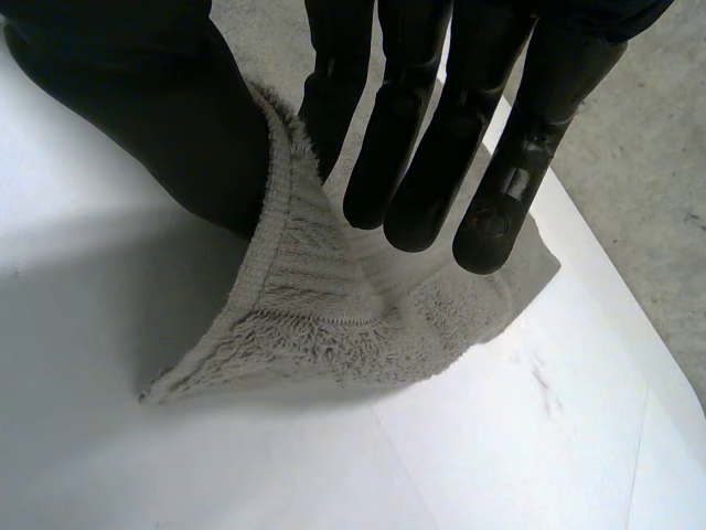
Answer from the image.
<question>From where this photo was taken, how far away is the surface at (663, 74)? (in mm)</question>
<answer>525 mm.</answer>
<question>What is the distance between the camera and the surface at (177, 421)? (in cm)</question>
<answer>14.4 cm.</answer>
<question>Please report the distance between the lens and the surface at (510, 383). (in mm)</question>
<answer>283 mm.</answer>
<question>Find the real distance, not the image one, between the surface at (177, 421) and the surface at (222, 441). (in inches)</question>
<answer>0.7 in.</answer>
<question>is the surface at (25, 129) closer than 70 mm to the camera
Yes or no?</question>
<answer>No.</answer>
